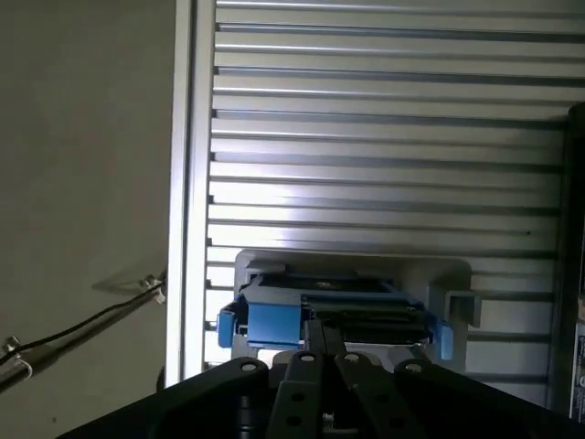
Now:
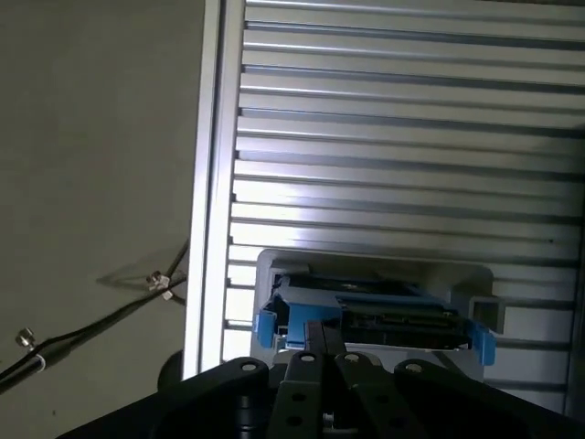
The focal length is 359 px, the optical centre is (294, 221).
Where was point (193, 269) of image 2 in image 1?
[172, 271]
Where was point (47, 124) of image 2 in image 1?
[39, 132]
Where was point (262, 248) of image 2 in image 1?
[241, 249]
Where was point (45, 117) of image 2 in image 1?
[36, 125]
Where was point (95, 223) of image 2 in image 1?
[89, 229]
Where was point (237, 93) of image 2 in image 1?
[210, 95]
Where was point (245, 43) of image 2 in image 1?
[217, 45]
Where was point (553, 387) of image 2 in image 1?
[535, 379]
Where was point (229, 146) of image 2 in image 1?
[205, 148]
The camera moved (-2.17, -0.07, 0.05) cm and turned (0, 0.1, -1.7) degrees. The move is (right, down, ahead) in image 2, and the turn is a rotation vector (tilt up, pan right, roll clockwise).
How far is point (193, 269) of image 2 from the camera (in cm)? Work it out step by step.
Same point in image 1: (172, 271)
Lens distortion: small
Corrected for the turn = (172, 271) rotated by (0, -0.1, 1.7) degrees = (170, 267)
Shift in x = 170 - 193 = -23 px
Pixels from centre = 170 - 294 = -124 px
Depth = (focal length * move right - pixels from centre * move ahead) / shift = (359 * (-2.17) - (-124) * 0.05) / (-23) = (-779.03 - (-6.2)) / (-23) = -772.83 / (-23) = 33.6 cm
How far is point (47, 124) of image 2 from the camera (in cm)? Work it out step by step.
Same point in image 1: (39, 132)
Lens distortion: small
Corrected for the turn = (39, 132) rotated by (0, -0.1, 1.7) degrees = (41, 124)
Shift in x = 41 - 47 = -6 px, too small to triangulate
Depth by eye: about 115.4 cm
